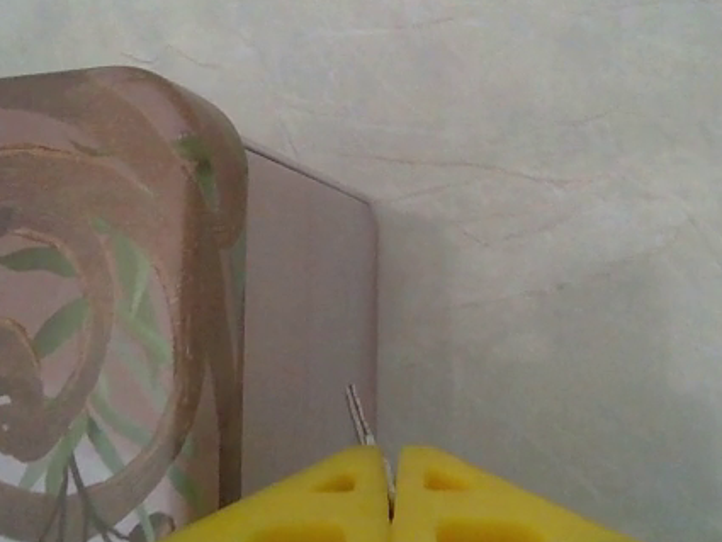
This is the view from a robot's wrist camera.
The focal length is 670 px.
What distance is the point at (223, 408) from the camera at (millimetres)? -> Approx. 84 millimetres
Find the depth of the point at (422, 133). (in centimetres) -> Approx. 16.1 centimetres
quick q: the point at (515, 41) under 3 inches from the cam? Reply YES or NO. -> NO
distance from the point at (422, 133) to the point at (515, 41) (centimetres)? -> Approx. 3.1 centimetres
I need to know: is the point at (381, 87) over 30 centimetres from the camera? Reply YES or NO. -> NO
